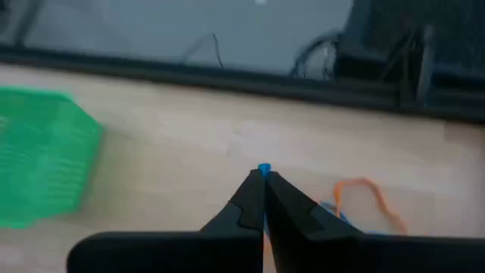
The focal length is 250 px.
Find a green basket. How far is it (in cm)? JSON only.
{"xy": [46, 163], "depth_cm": 19.6}
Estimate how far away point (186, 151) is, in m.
0.242
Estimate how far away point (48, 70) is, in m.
0.297
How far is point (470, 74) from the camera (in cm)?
19.5
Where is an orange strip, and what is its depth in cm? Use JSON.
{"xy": [359, 181], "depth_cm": 20.8}
